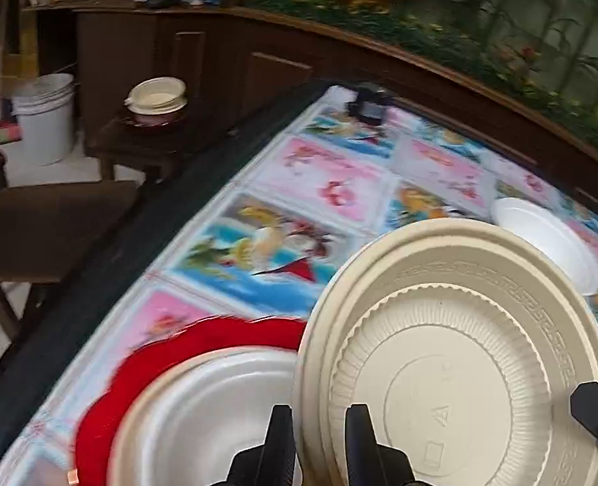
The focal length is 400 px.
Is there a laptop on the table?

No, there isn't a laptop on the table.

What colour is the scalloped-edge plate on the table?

Bright red

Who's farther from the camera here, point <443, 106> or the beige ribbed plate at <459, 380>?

point <443, 106>

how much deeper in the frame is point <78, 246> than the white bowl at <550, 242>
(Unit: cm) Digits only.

24.9

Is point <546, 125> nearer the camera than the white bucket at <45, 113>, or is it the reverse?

point <546, 125>

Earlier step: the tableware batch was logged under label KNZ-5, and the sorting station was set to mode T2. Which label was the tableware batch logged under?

KNZ-5

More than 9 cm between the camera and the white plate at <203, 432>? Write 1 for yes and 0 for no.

1

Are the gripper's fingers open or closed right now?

Open

